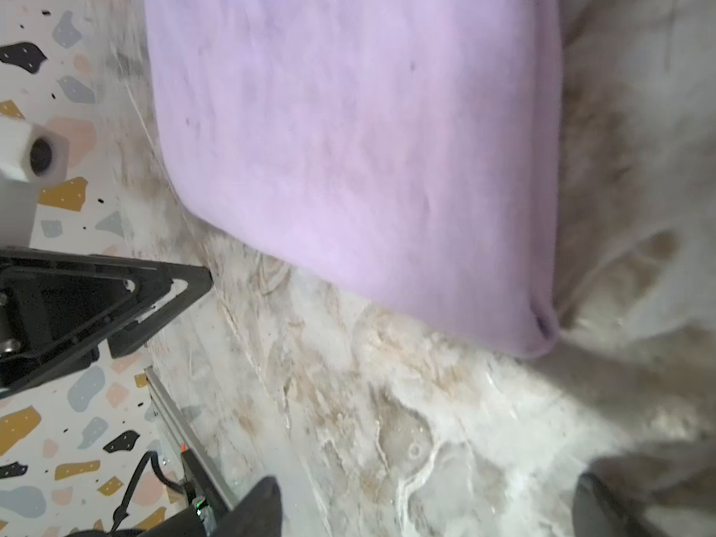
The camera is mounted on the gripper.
Work out how far point x=77, y=431 is from the camera's viewpoint. A rough figure will do.
651 millimeters

Estimate how far point x=402, y=390 lies from point x=77, y=431 in the physical scene. A rough figure will do.
675 millimeters

Q: distance between point x=662, y=466 and point x=569, y=383? A rough figure will do.
23 millimeters

Camera-wise, point x=402, y=390 or point x=21, y=177, which is closer?
point x=402, y=390

